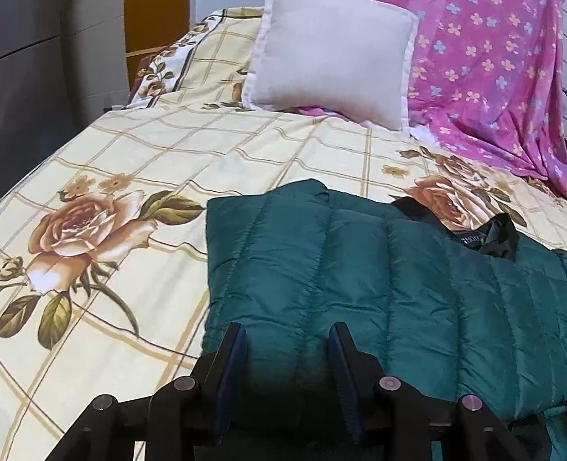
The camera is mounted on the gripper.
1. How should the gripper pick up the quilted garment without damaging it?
Pinch a fold of the fabric gently and lift it slowly so it doesn't snag or tear.
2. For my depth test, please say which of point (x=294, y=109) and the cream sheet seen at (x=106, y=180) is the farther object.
point (x=294, y=109)
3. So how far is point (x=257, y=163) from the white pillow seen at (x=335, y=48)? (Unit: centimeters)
39.6 cm
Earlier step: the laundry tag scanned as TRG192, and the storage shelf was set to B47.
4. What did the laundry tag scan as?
TRG192
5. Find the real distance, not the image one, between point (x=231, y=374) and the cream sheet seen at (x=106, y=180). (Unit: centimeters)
37.1 cm
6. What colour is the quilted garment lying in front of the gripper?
It is dark teal green.
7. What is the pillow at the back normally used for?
Resting your head on
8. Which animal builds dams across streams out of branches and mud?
The beaver
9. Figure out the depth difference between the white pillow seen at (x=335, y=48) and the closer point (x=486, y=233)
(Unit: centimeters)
26.5 cm
